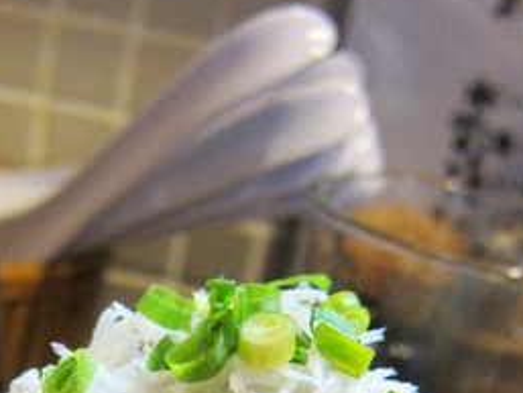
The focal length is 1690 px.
**Question:** Depth estimate for the white plastic spoon @ (173, 121), please. Report lengths in mm.
**Answer:** 378 millimetres

